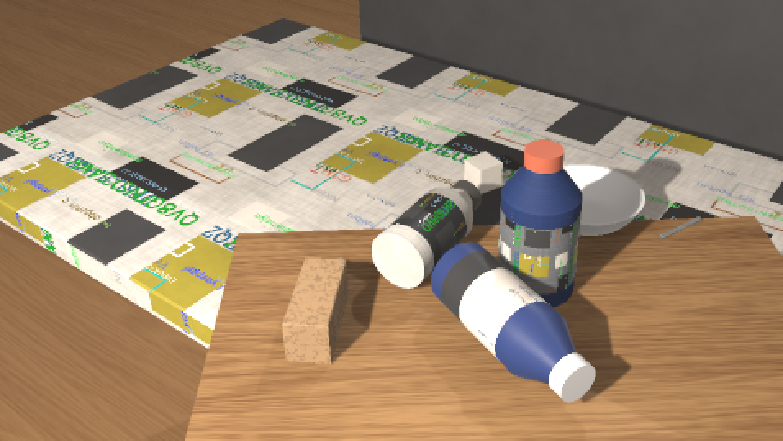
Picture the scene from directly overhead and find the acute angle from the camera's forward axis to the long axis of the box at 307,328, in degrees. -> ~8 deg
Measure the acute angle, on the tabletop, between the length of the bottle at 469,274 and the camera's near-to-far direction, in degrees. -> ~28 deg
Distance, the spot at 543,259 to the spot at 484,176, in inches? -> ~7 inches
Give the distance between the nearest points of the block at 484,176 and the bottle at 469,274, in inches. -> ~6 inches
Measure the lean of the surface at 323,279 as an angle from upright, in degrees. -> ~90 deg
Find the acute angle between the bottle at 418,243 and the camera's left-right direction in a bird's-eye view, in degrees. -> ~57 deg
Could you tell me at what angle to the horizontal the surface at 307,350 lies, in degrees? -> ~90 deg
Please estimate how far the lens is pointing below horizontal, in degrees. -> ~34 deg
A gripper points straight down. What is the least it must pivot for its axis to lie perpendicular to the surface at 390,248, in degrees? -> ~90 deg
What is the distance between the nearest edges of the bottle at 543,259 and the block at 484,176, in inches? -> ~4 inches
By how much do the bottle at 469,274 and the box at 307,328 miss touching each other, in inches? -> ~3 inches
